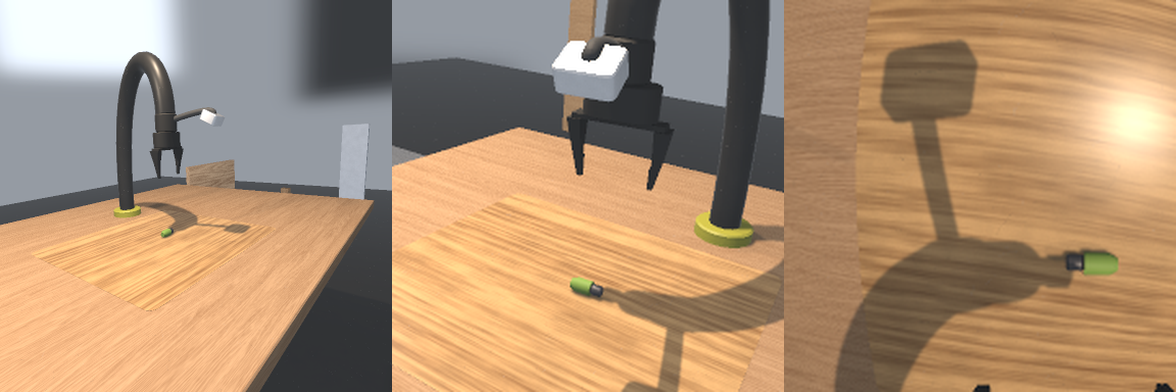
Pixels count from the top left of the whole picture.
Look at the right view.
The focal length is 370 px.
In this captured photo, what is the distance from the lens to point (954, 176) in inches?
11.24

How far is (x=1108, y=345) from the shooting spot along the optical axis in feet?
0.97

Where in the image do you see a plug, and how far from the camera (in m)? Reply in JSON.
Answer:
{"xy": [1093, 264], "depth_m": 0.262}

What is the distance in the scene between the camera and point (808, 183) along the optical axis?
31.2 centimetres

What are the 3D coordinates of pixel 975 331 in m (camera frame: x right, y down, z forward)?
(-0.006, 0.120, 0.316)

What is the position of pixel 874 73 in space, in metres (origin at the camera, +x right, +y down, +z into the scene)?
(-0.084, -0.098, 0.278)

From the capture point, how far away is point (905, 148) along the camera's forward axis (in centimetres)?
28.8

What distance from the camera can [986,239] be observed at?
293mm

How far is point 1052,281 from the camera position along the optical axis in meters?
0.29

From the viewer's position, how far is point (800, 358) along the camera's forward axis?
37.3 cm

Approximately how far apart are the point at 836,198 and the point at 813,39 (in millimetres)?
139

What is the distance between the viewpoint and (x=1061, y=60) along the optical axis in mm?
250
